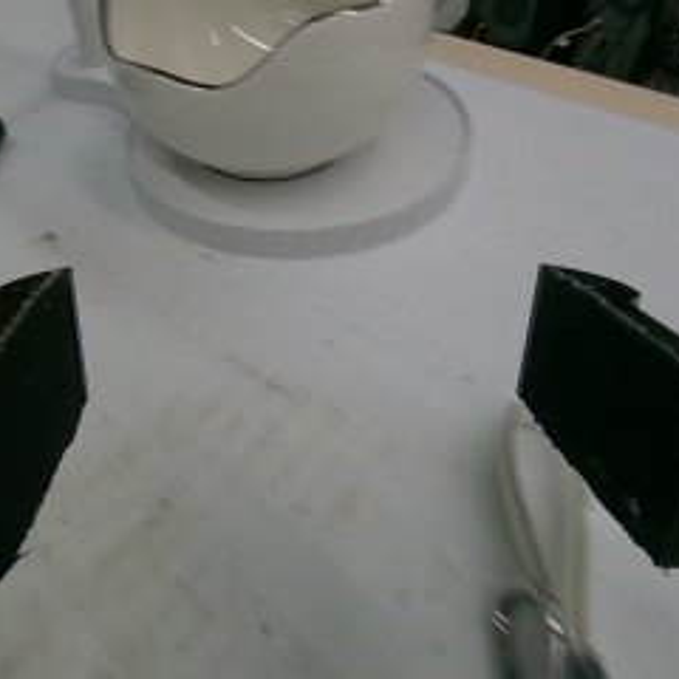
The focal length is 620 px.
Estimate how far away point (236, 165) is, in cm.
25.3
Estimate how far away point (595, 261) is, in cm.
24.2
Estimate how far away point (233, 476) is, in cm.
18.8
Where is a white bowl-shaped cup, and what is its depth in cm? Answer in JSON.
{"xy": [264, 83], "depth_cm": 20.9}
